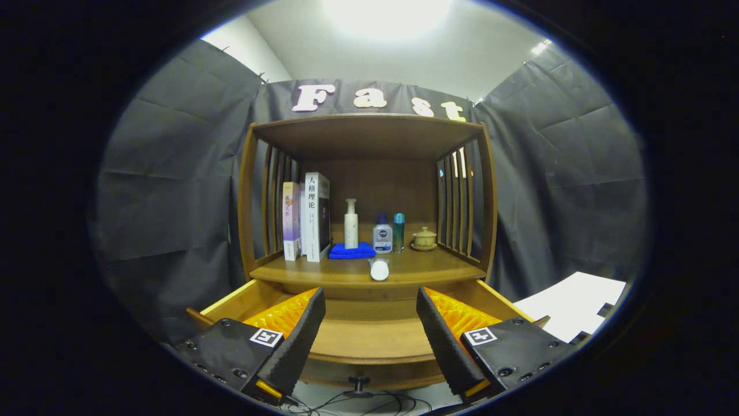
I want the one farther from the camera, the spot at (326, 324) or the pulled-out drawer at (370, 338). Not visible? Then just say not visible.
spot at (326, 324)

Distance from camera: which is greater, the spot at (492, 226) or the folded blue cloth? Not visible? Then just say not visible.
folded blue cloth

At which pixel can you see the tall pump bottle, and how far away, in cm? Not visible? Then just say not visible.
(351, 224), 59cm

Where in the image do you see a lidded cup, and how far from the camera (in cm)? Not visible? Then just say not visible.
(424, 237), 60cm

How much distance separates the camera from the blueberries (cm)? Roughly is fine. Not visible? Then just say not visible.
not visible

